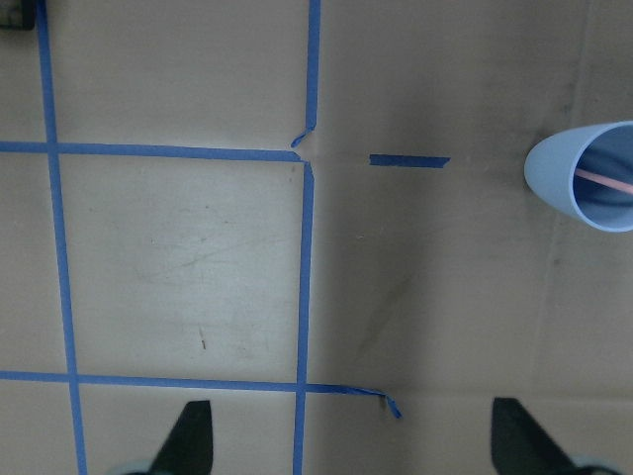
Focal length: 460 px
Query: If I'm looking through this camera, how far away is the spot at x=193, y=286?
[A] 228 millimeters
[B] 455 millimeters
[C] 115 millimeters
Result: [B]
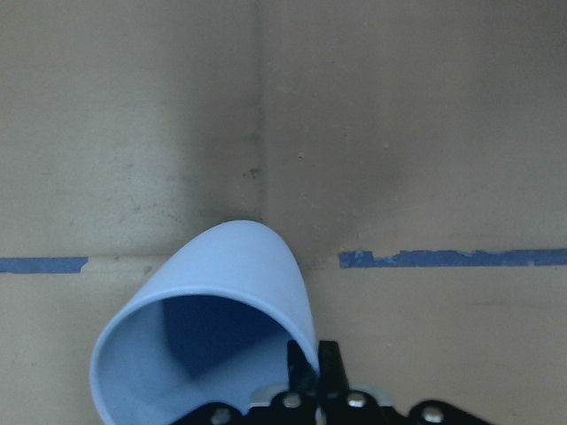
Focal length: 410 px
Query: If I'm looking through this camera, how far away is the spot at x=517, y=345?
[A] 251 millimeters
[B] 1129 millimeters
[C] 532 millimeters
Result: [A]
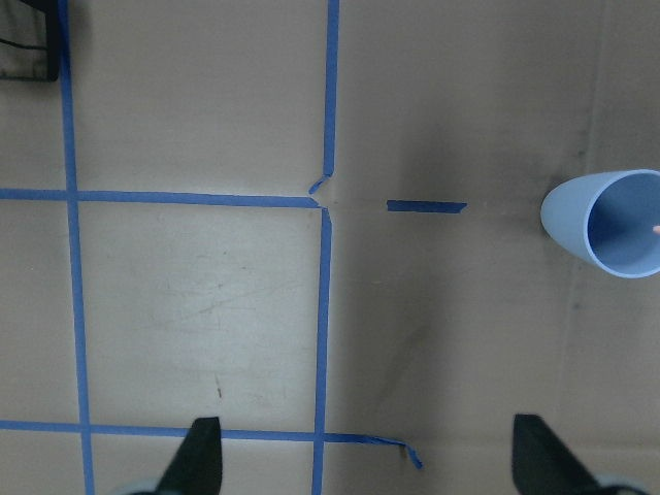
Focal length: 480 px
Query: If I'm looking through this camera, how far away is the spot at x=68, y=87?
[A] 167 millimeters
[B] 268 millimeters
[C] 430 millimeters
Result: [C]
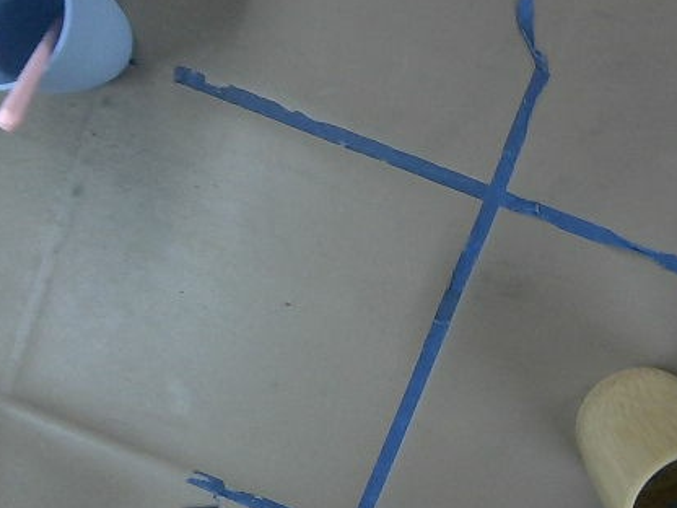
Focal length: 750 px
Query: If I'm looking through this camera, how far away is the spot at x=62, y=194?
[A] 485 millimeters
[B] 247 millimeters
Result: [A]
